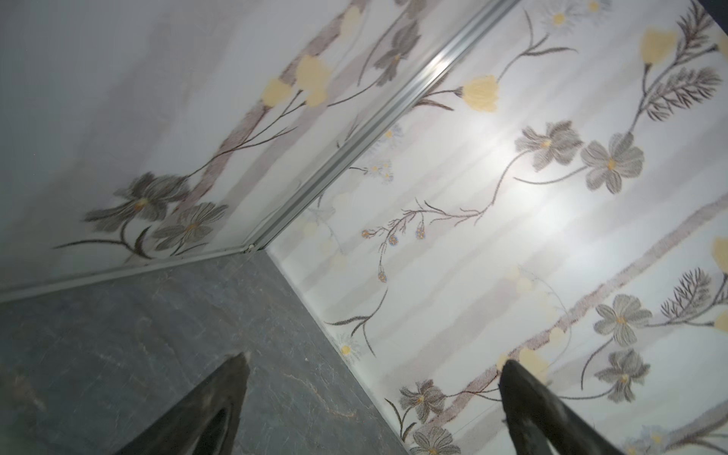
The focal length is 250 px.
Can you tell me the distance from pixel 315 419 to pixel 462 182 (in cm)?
49.1

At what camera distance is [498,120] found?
0.528 metres

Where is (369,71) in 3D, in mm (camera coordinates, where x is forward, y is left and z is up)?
(406, 6, 230)

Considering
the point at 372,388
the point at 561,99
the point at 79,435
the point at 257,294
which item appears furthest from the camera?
the point at 372,388

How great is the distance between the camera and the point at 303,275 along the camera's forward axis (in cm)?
61.2

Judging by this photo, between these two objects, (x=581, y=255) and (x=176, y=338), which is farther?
(x=581, y=255)

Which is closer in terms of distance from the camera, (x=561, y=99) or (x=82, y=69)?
(x=82, y=69)

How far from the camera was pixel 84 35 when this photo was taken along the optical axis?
0.163 meters

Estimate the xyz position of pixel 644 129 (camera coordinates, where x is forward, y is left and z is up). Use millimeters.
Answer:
(493, -528, 173)

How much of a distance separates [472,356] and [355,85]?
1.856 ft

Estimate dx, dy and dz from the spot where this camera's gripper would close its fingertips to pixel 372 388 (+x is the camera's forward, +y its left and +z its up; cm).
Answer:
(49.9, 0.0, -30.7)

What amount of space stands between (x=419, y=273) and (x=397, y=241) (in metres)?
0.083

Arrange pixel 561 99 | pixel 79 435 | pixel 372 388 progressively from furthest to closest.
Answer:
pixel 372 388
pixel 561 99
pixel 79 435

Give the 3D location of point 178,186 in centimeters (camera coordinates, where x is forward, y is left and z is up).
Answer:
(31.8, 24.4, 4.5)

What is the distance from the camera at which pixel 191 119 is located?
0.259m

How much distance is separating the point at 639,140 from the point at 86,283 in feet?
2.904

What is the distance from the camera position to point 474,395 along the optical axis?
1.848ft

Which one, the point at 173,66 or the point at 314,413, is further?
the point at 314,413

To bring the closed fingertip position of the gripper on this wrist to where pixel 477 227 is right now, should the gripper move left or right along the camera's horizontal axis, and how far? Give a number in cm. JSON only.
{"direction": "right", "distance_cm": 22.8}

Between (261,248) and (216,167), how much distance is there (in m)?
0.309

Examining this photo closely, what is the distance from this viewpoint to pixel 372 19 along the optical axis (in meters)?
0.328

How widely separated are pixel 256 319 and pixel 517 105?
63.1 centimetres

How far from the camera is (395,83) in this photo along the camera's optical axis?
0.492 metres

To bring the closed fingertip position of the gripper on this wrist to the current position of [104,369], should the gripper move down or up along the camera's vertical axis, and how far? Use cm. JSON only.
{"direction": "down", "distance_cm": 7.8}

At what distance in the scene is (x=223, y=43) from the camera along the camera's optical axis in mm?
225

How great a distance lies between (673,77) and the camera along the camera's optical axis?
48.1 cm

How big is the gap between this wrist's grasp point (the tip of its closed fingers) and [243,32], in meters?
0.279
